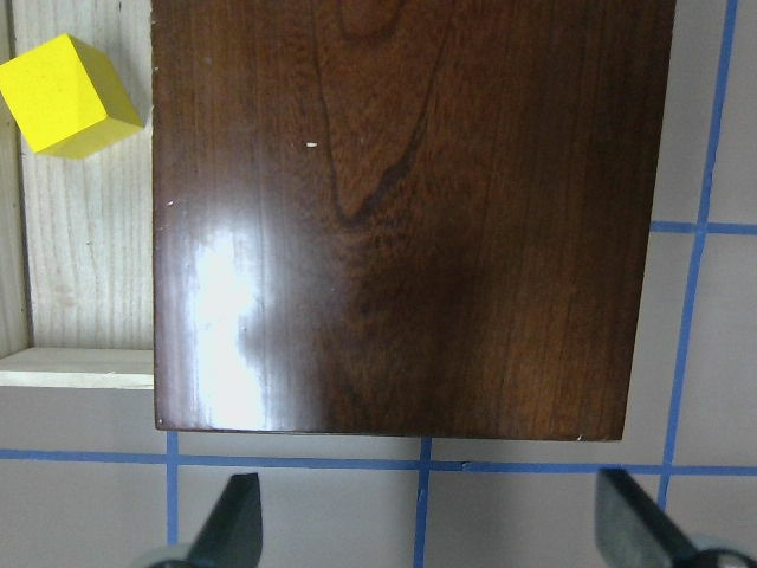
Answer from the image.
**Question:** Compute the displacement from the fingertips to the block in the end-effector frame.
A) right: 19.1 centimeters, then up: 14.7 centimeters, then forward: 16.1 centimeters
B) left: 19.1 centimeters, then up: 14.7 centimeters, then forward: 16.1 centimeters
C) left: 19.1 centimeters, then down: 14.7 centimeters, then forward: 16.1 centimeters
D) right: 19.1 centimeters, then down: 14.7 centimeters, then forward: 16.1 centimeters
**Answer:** B

